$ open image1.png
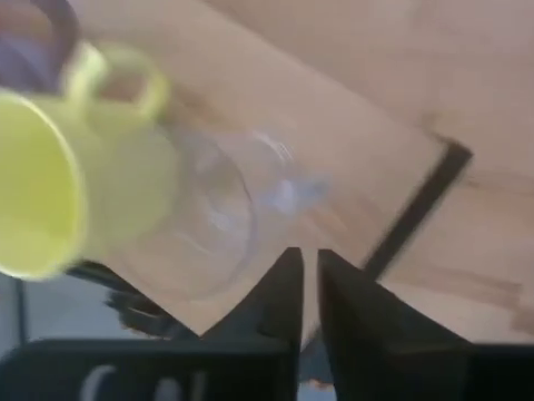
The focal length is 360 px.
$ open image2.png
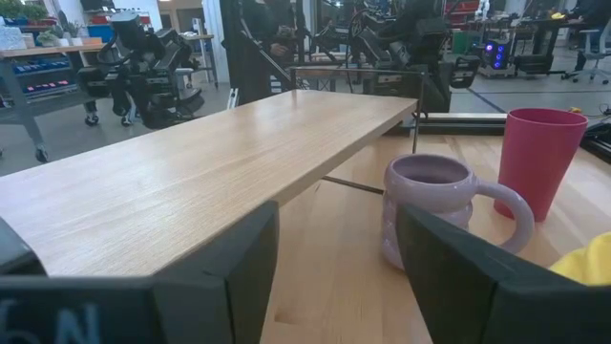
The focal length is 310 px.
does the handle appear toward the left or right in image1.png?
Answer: left
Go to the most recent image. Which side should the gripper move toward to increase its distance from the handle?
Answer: left
